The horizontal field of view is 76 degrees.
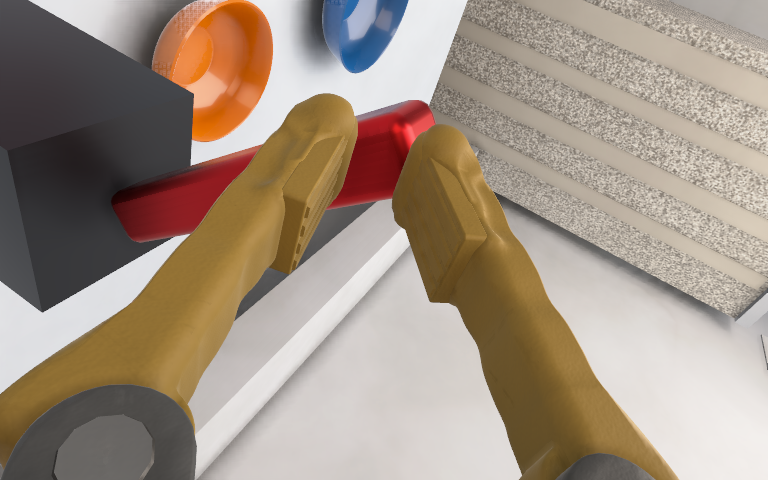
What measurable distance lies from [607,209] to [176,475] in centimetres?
174.5

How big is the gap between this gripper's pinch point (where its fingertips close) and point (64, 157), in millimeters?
145

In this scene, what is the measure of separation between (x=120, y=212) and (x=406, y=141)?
0.15 m

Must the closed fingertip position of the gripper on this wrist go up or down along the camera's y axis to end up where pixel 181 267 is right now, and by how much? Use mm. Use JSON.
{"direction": "down", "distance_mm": 26}

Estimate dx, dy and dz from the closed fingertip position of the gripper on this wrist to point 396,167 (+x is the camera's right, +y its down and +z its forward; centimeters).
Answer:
(0.6, 0.1, 1.0)

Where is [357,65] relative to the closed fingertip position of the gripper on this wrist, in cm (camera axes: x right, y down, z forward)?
(-3.5, -22.1, 55.9)

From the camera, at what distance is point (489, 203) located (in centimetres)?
11.5

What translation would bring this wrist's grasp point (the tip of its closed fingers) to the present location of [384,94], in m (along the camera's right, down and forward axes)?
(0.003, -0.262, 0.835)

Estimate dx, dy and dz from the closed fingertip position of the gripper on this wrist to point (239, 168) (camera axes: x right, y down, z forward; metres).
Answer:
(-0.049, -0.003, 0.041)

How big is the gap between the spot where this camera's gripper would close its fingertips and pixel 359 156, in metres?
0.01

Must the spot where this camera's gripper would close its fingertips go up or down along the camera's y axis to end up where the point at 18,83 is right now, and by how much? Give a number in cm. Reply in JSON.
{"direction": "up", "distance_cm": 4.5}

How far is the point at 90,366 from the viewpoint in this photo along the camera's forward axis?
61mm

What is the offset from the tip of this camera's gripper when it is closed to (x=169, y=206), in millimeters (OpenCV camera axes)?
(-86, 8, 70)

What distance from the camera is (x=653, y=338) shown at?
1.48 m

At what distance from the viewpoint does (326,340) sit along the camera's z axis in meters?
1.13

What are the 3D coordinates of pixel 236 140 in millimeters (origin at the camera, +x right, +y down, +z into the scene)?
(-183, -123, 616)

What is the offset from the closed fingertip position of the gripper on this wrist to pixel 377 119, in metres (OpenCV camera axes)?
(0.000, -0.012, 0.009)

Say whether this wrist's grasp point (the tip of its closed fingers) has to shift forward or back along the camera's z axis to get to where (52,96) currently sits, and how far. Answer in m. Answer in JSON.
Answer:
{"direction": "forward", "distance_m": 0.079}

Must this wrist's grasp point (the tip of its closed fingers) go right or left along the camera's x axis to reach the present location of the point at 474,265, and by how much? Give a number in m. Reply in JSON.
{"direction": "right", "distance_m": 0.021}
